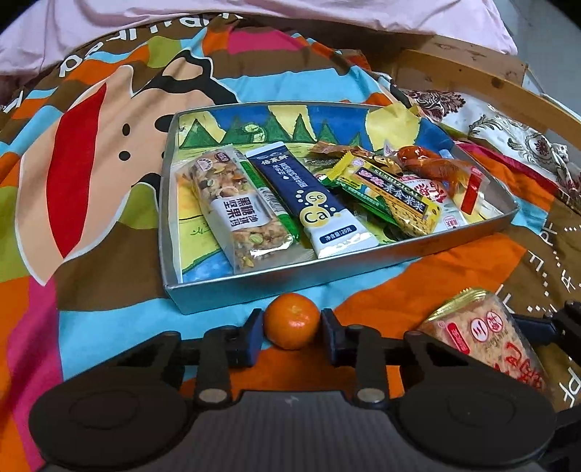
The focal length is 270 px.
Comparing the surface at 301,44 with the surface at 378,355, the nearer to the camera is the surface at 378,355.
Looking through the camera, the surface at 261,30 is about 401 mm away.
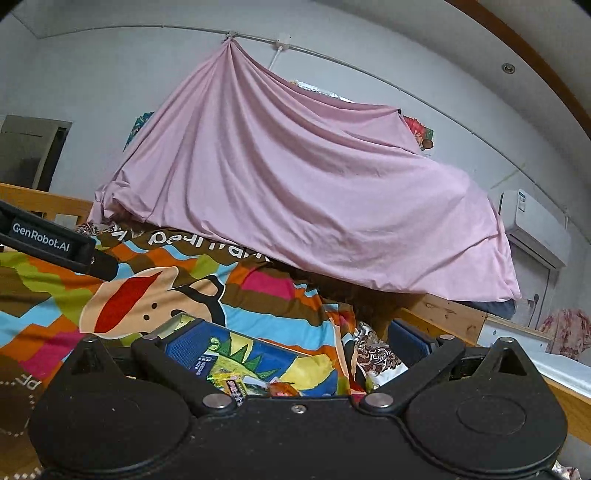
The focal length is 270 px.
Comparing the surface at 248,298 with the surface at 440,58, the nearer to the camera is the surface at 248,298.
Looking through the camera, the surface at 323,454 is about 41 mm away.
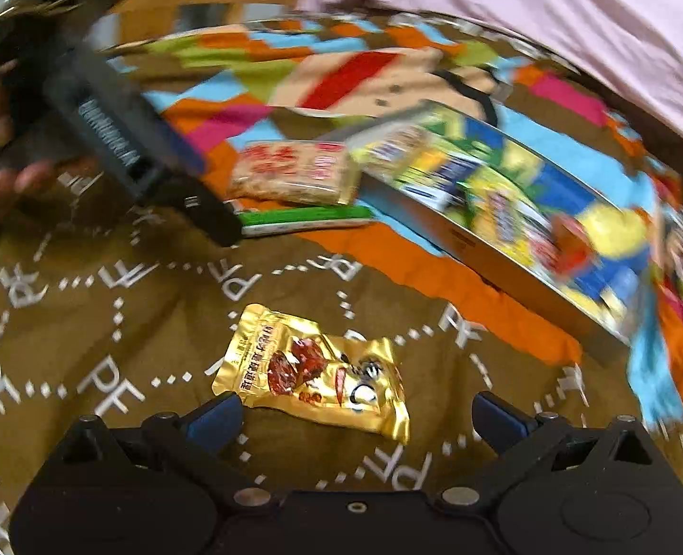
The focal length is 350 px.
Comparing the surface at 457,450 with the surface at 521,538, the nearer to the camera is the surface at 521,538.
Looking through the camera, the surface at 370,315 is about 223 mm away.
